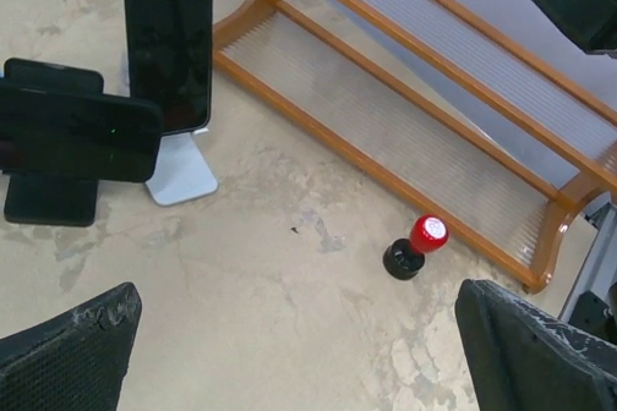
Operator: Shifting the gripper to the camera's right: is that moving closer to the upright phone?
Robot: no
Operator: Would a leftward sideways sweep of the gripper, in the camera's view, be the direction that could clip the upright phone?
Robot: yes
